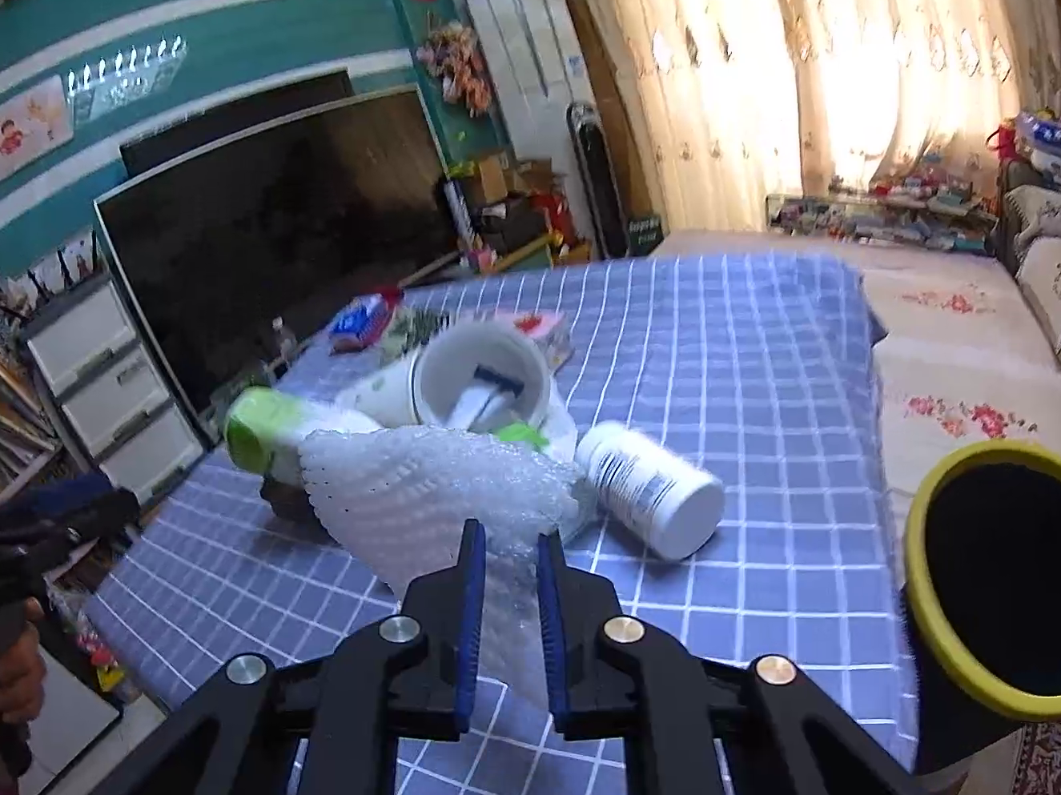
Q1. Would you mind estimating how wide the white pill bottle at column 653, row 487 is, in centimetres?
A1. I'd estimate 4.4 cm.

